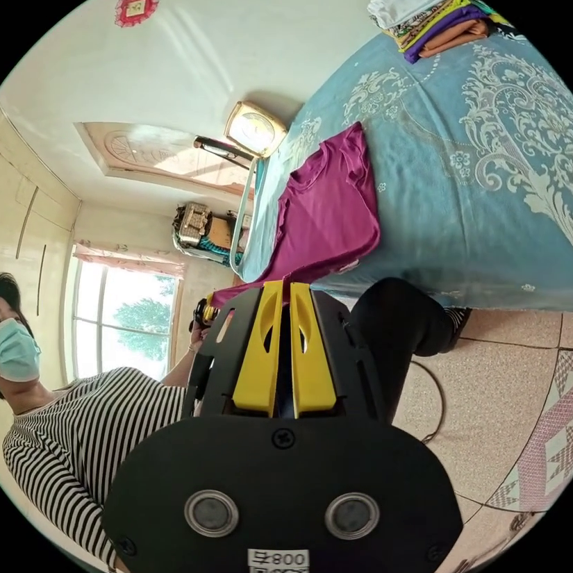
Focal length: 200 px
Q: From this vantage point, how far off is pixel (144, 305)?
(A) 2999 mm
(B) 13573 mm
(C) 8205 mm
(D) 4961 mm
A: A
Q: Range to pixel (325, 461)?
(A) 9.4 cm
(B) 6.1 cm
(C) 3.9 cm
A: C
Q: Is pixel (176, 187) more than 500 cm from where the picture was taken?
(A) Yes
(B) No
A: B
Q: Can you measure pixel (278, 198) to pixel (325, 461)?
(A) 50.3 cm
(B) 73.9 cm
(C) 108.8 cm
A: C
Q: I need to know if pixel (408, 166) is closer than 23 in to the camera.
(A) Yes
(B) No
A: A
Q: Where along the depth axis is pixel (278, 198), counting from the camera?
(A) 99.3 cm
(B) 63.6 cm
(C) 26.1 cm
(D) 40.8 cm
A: A
